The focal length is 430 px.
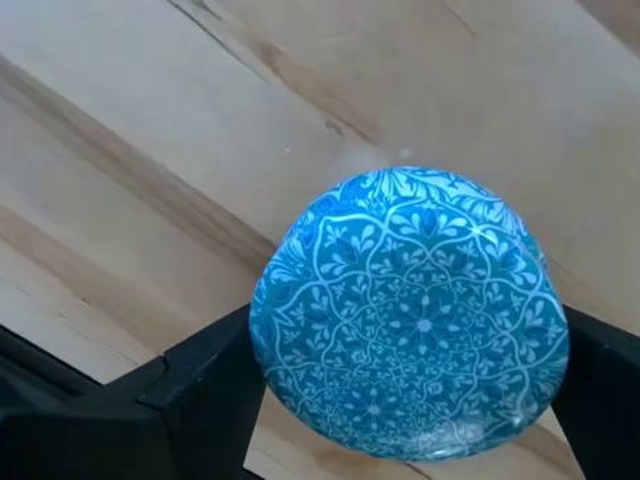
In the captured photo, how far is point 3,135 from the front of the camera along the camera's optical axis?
0.366 ft

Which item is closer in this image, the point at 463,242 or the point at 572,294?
the point at 463,242

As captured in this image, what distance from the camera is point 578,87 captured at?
0.080 m

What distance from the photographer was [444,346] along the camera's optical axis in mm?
75

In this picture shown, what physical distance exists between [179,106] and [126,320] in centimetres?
6.7

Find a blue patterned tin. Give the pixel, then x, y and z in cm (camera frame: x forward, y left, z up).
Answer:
[408,314], at (7.5, -1.6, -1.3)

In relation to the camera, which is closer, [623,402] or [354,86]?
[623,402]

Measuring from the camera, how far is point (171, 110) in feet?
0.327

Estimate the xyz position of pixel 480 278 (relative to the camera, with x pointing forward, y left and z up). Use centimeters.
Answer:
(7.0, -2.7, -0.6)

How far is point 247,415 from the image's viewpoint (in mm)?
88

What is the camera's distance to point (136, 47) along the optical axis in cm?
9.5

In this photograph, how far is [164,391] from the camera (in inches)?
2.52

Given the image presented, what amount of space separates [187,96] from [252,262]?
0.042 meters

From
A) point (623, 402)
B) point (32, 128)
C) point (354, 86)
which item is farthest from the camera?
point (32, 128)

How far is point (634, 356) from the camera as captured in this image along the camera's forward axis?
0.220ft

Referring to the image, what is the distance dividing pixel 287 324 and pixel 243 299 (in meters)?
0.041

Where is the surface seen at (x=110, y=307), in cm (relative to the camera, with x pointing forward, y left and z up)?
(13.0, 6.0, -1.9)

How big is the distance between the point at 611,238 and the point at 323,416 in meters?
0.074
